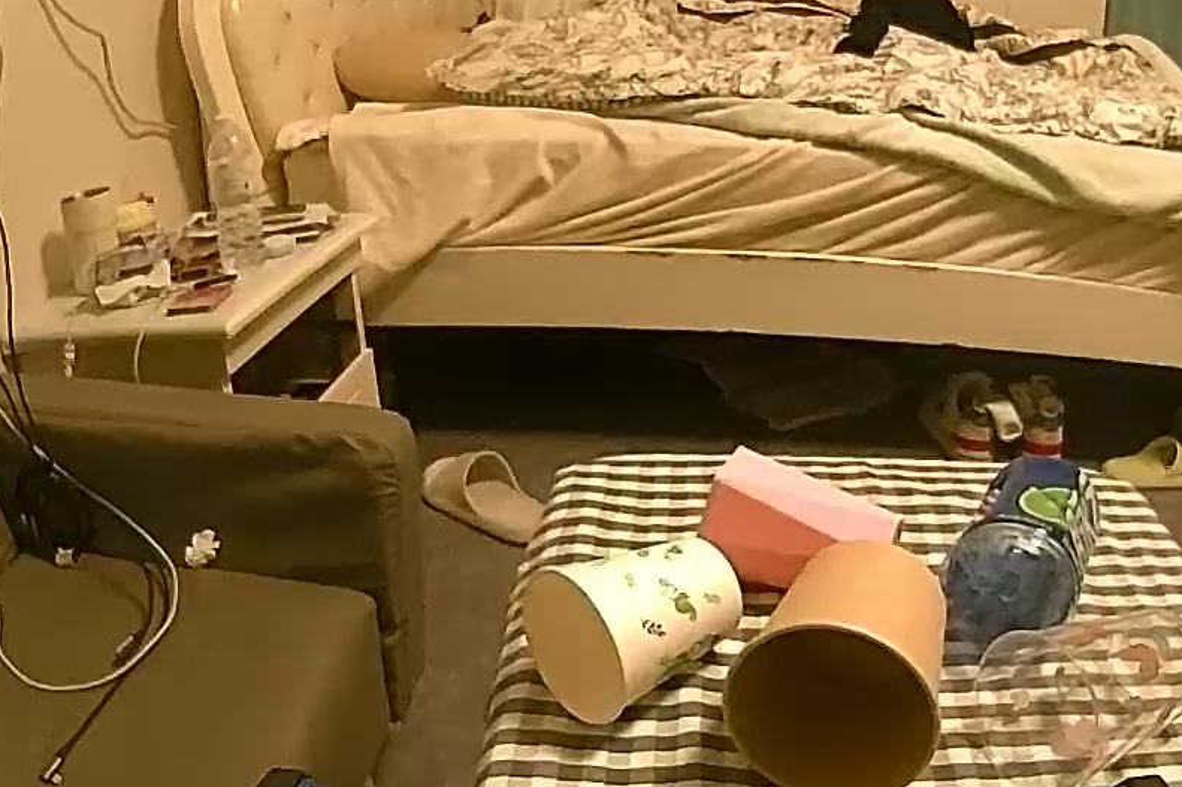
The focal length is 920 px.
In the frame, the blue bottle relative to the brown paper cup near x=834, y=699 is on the right.
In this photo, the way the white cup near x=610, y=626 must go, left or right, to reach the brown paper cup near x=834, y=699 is right.
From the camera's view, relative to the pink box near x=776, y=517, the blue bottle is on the right.
